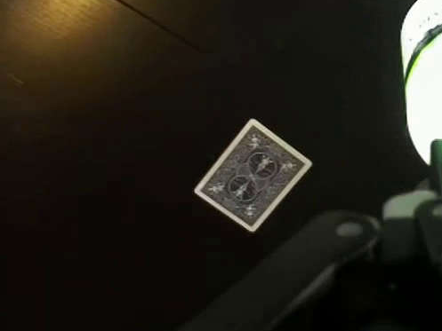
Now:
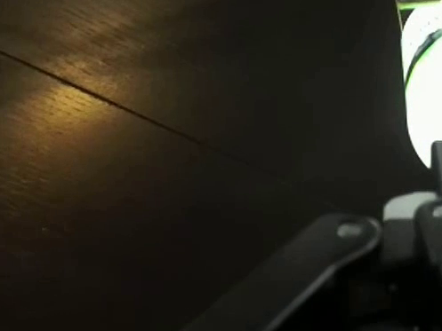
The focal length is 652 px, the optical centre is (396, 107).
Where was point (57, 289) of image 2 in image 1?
[16, 127]
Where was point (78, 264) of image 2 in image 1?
[36, 108]
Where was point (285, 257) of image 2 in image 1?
on the gripper
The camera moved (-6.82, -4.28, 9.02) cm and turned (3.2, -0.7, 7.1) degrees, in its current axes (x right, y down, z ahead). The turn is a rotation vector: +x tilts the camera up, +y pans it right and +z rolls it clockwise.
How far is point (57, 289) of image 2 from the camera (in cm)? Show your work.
Same point in image 1: (16, 127)
Lens distortion: small
Without the rotation = (16, 127) rotated by (-3.2, 0.7, -7.1) degrees = (32, 210)
Shift in y = 210 − 289 = -79 px
Pixels from centre = 210 − 107 = 103 px
Depth = (focal length × move down − pixels from centre × move ahead) ÷ shift = (652 × (-4.28) − 103 × 9.02) ÷ (-79) = (-2790.56 − 929.06) ÷ (-79) = -3719.62 ÷ (-79) = 47.1 cm
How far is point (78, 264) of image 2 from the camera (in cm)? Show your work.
Same point in image 1: (36, 108)
Lens distortion: small
Without the rotation = (36, 108) rotated by (-3.2, 0.7, -7.1) degrees = (50, 188)
Shift in y = 188 − 264 = -76 px
Pixels from centre = 188 − 107 = 81 px
Depth = (focal length × move down − pixels from centre × move ahead) ÷ shift = (652 × (-4.28) − 81 × 9.02) ÷ (-76) = (-2790.56 − 730.62) ÷ (-76) = -3521.18 ÷ (-76) = 46.3 cm
